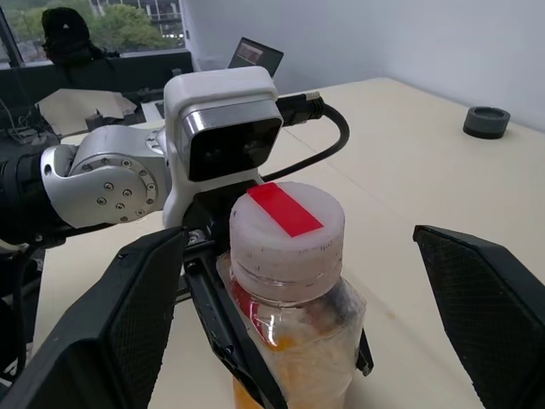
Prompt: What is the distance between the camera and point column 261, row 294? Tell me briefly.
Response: Point column 261, row 294 sits about 11.4 centimetres away.

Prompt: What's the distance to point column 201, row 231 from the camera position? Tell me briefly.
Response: Close to 16.5 centimetres.

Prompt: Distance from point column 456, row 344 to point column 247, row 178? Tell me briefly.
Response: Just about 12.8 centimetres.

